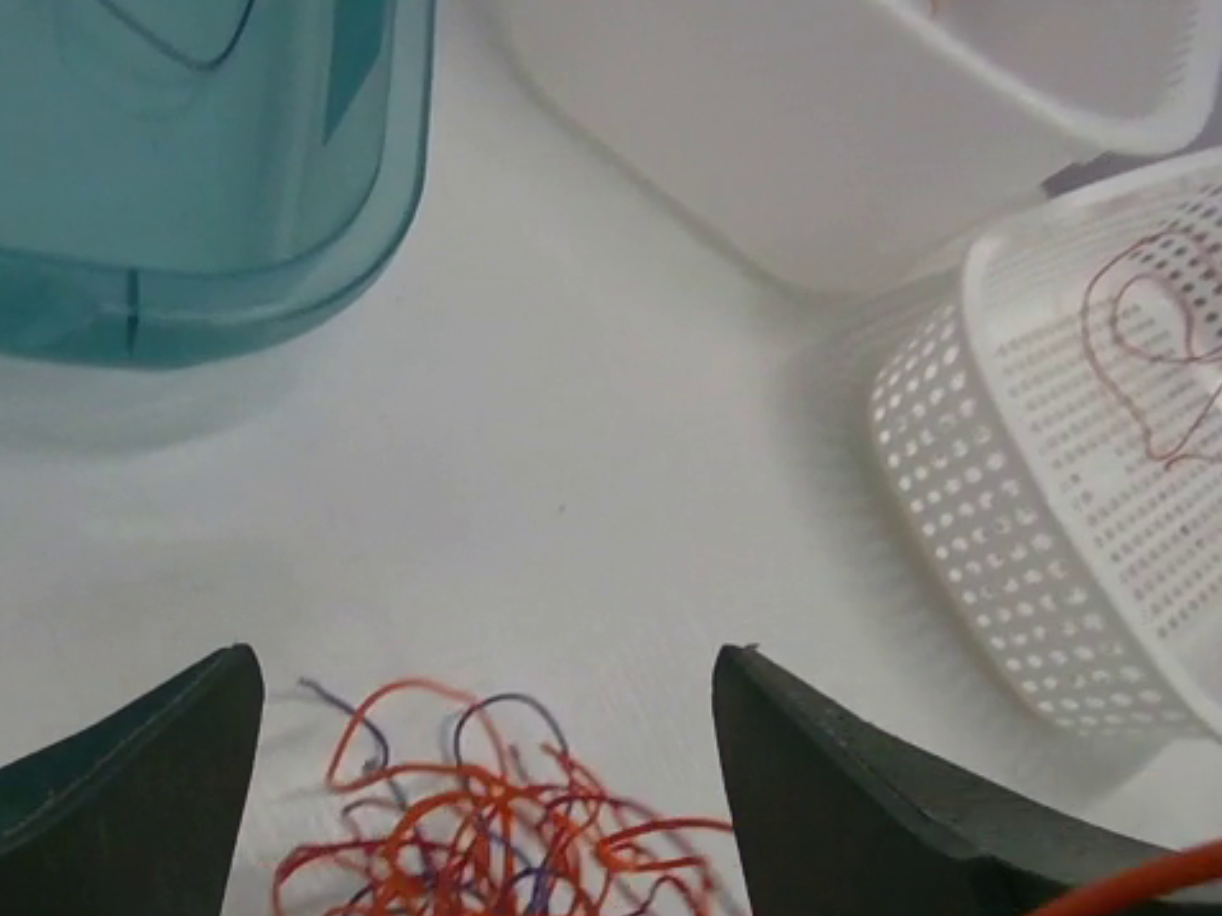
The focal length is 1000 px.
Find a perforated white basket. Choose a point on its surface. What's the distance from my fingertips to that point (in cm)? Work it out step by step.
Where the fingertips would meet: at (482, 672), depth ≈ 14.9 cm
Perforated white basket: at (1103, 509), depth ≈ 50.4 cm
Ahead = object depth - fingertip depth = 50.4 - 14.9 = 35.5 cm
Right of the fingertips ≈ 31.1 cm
Down from the fingertips ≈ -4.1 cm
Straight-line distance = sqrt(ahead^2 + right^2 + down^2) = sqrt(35.5^2 + 31.1^2 + (-4.1)^2) = 47.4 cm
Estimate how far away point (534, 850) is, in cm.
32.4
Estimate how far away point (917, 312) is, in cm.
49.6
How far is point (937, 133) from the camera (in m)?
0.356
